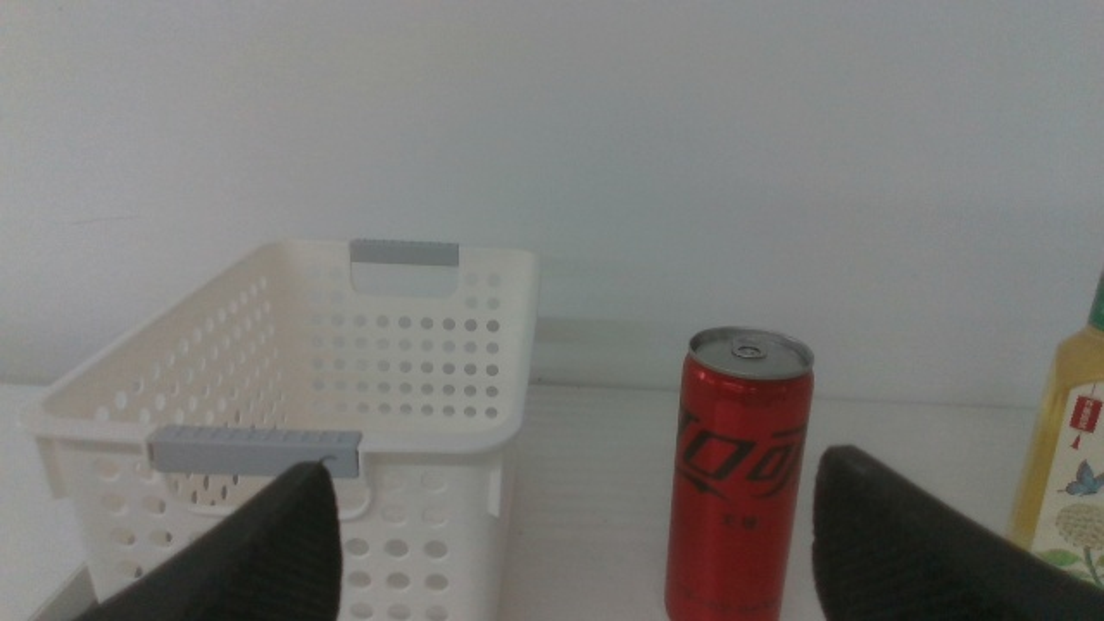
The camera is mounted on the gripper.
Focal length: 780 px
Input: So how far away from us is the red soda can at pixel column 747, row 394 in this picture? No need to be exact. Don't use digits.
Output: Twelve inches.
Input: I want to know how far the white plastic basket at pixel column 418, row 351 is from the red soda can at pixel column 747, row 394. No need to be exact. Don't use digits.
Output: Eleven inches.
